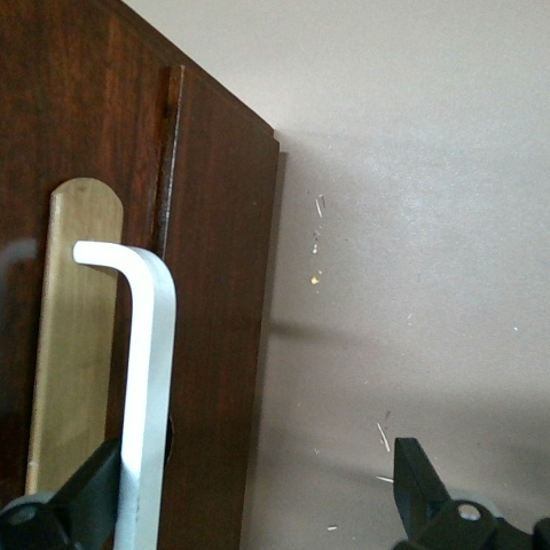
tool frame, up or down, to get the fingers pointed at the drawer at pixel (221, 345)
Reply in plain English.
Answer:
Shift up.
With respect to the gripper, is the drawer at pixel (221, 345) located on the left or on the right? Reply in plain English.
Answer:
Left for the drawer at pixel (221, 345).
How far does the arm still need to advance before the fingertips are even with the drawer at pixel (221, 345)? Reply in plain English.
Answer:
Close to 2.6 inches.
